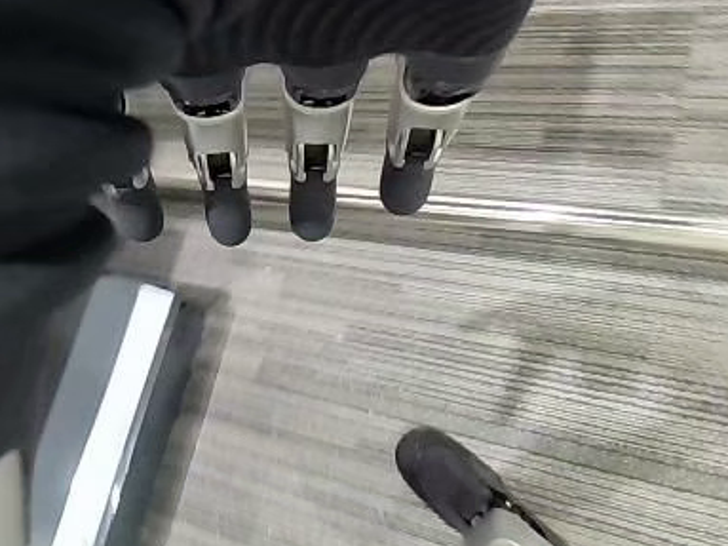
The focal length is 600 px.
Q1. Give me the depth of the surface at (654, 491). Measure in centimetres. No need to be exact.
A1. 59 cm

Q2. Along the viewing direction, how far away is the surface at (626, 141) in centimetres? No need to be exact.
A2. 69 cm

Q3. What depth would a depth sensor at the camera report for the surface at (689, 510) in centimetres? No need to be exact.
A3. 58 cm

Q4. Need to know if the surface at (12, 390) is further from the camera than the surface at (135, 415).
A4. no

